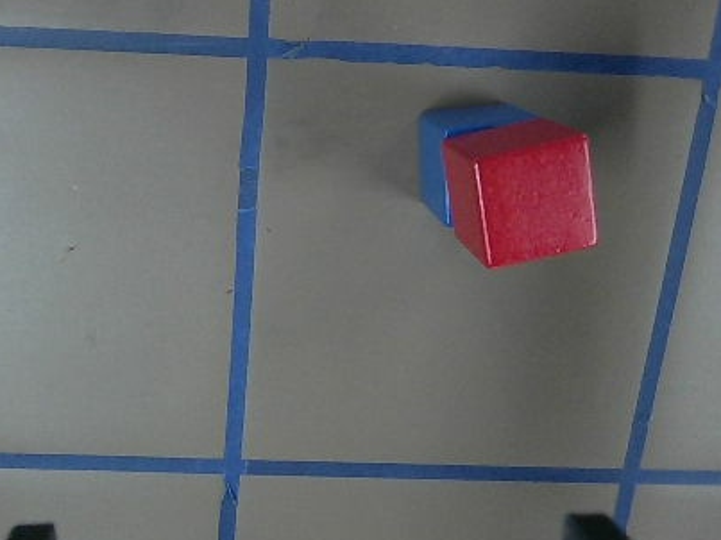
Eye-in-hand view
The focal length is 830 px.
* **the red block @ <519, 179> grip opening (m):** 0.060
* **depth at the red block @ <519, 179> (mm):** 346
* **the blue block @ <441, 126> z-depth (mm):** 400
